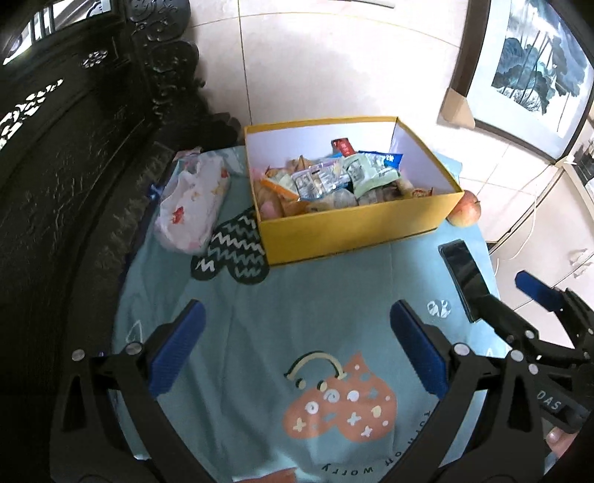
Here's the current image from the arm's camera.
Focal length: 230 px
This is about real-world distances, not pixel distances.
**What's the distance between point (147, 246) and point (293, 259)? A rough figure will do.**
~10 in

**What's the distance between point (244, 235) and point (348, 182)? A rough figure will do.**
~8 in

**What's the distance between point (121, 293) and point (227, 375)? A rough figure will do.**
~8 in

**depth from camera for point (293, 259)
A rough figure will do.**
~13 in

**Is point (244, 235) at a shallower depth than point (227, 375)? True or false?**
false

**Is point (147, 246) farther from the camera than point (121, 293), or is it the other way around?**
point (147, 246)

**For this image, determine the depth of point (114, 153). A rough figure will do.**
~12 in

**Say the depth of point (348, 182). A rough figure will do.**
~15 in

